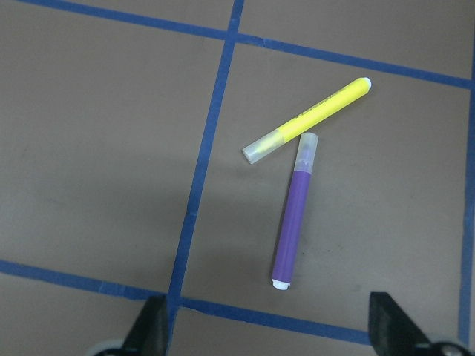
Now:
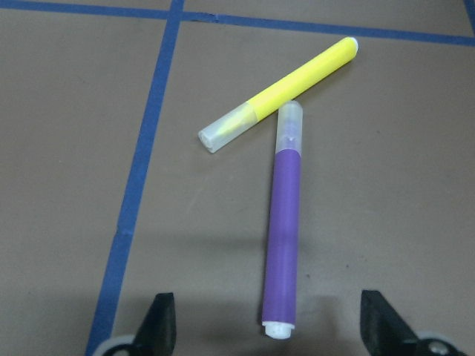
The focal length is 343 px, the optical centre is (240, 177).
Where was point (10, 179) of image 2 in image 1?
[117, 169]
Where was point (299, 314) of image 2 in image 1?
[294, 275]
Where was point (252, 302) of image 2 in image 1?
[267, 265]
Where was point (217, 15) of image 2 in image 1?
[264, 40]
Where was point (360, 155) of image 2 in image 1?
[353, 175]
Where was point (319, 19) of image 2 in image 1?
[346, 50]
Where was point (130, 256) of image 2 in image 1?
[195, 229]
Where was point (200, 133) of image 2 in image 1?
[243, 150]
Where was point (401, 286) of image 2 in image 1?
[359, 267]
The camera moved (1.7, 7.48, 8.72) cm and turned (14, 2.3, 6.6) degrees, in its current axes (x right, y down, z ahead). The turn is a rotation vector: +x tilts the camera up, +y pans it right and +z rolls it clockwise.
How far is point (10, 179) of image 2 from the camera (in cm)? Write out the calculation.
Match in image 1: (117, 169)
Lens distortion: small
With the camera's turn undone = (117, 169) rotated by (-14, -2.3, -6.6) degrees = (102, 270)
Parallax in x = 102 − 10 = 92 px
Pixels from centre = 102 − 240 = -138 px
Depth = (focal length × move right − pixels from centre × move ahead) / parallax = (343 × 1.7 − (-138) × 8.72) / 92 = (583.1 − (-1203.36)) / 92 = 1786.46 / 92 = 19.4 cm
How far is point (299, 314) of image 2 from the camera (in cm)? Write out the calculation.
Match in image 1: (294, 275)
Lens distortion: small
With the camera's turn undone = (294, 275) rotated by (-14, -2.3, -6.6) degrees = (302, 366)
Parallax in y = 366 − 314 = 52 px
Pixels from centre = 366 − 177 = 189 px
Depth = (focal length × move down − pixels from centre × move ahead) / parallax = (343 × 7.48 − 189 × 8.72) / 52 = (2565.64 − 1648.08) / 52 = 917.56 / 52 = 17.6 cm
